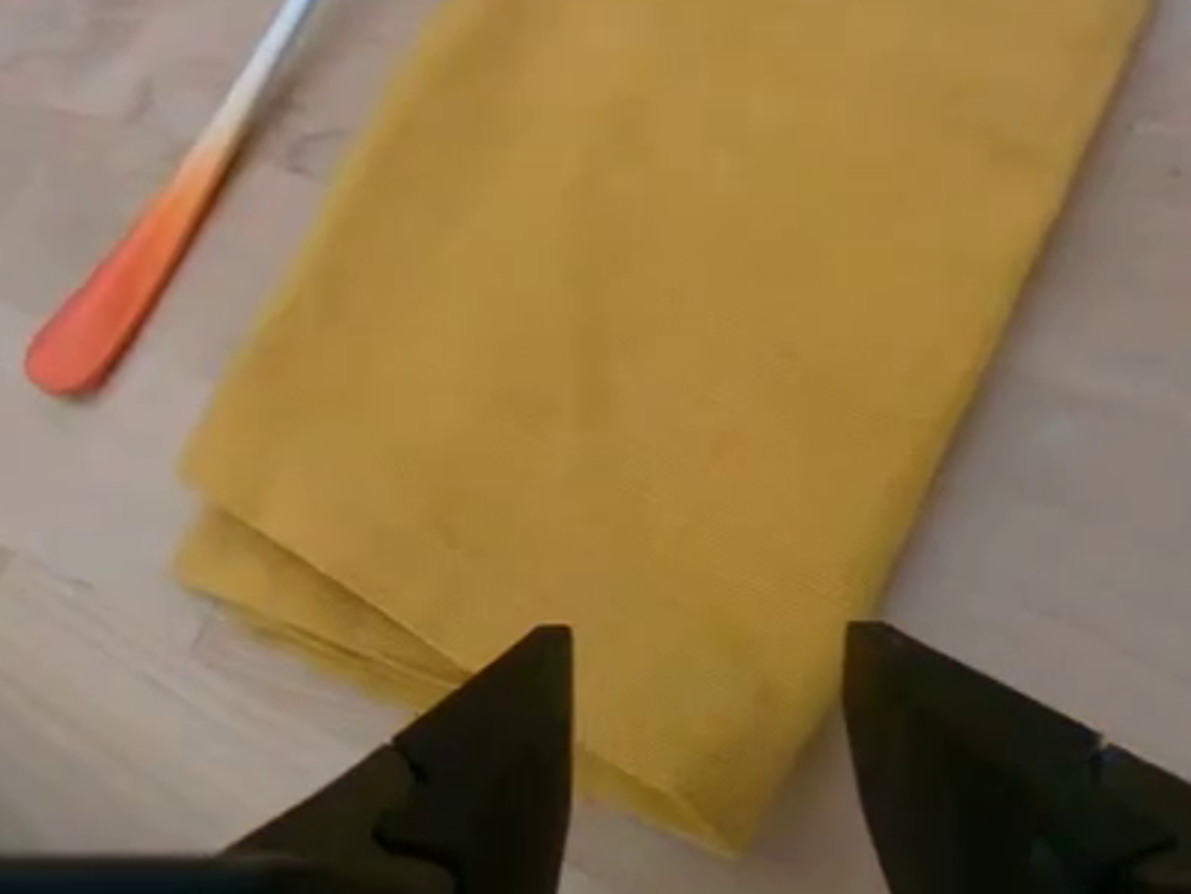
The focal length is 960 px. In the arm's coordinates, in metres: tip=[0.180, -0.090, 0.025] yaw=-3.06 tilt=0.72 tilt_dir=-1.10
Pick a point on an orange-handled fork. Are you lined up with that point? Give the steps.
Orange-handled fork: at (78, 346)
Where the gripper would land if lowered vertically: (752, 682)
Offset right in the image ≈ -0.139 m
Offset up in the image ≈ 0.073 m
Image right, in the arm's axes = (cos(yaw), sin(yaw)) = (cos(-3.06), sin(-3.06)) = (-0.997, -0.082)
Image up, in the arm's axes = (-sin(yaw), cos(yaw)) = (0.082, -0.997)
Move = offset right × image right + offset up × image up = -0.139 × (-0.997, -0.082) + 0.073 × (0.082, -0.997) = (0.145, -0.061) m
New position = tip + move = (0.180, -0.090) + (0.145, -0.061) = (0.325, -0.151) m
Length of the move = √(0.145² + (-0.061)²) = 0.157 m
Lined up (within 0.02 m)? 0.157 ≥ 0.02, so no
